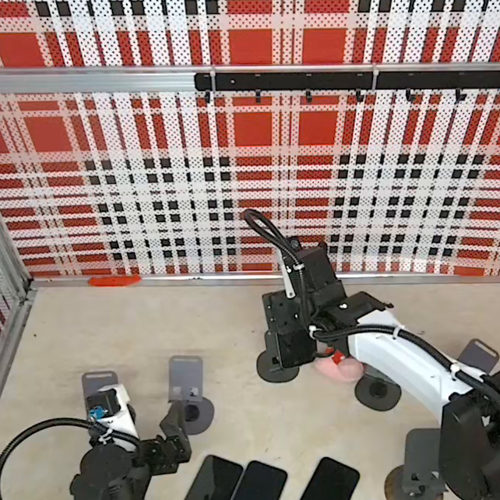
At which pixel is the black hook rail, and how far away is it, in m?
(256, 82), 0.894 m
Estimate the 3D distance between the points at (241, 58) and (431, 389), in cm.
61.3
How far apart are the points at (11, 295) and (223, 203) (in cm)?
51.9
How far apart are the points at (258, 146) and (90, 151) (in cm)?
30.7
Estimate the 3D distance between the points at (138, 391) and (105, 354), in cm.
11.1
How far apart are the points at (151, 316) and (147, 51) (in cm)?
51.0
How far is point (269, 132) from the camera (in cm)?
100.7
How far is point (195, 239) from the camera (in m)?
1.221
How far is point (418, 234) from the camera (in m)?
1.224
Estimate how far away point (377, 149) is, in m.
1.050
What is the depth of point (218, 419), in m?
1.021
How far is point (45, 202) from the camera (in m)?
1.124
